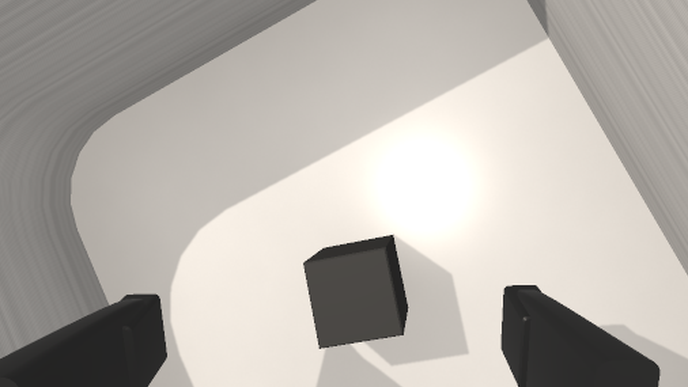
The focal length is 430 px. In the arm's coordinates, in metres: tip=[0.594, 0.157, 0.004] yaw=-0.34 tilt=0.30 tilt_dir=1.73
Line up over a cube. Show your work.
Cube: at (356, 292)
Spot straight below the gripper: (348, 300)
Offset right in the image ≈ 0.002 m
Offset up in the image ≈ 0.002 m
Image right, in the arm's axes = (cos(yaw), sin(yaw)) = (cos(-0.34), sin(-0.34)) = (0.943, -0.333)
Image up, in the arm's axes = (-sin(yaw), cos(yaw)) = (0.333, 0.943)
Move = offset right × image right + offset up × image up = 0.002 × (0.943, -0.333) + 0.002 × (0.333, 0.943) = (0.003, 0.001) m
New position = tip + move = (0.594, 0.157) + (0.003, 0.001) = (0.597, 0.158) m
Length of the move = √(0.003² + 0.001²) = 0.003 m
Lined up before the move (within 0.02 m)? 0.003 < 0.02, so yes
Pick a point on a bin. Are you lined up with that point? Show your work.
Bin: at (373, 114)
Spot straight below the gripper: (348, 300)
Offset right in the image ≈ 0.005 m
Offset up in the image ≈ 0.061 m
Image right, in the arm's axes = (cos(yaw), sin(yaw)) = (cos(-0.34), sin(-0.34)) = (0.943, -0.333)
Image up, in the arm's axes = (-sin(yaw), cos(yaw)) = (0.333, 0.943)
Move = offset right × image right + offset up × image up = 0.005 × (0.943, -0.333) + 0.061 × (0.333, 0.943) = (0.025, 0.056) m
New position = tip + move = (0.594, 0.157) + (0.025, 0.056) = (0.619, 0.213) m
Length of the move = √(0.025² + 0.056²) = 0.061 m
Lined up (within 0.02 m)? 0.061 ≥ 0.02, so no
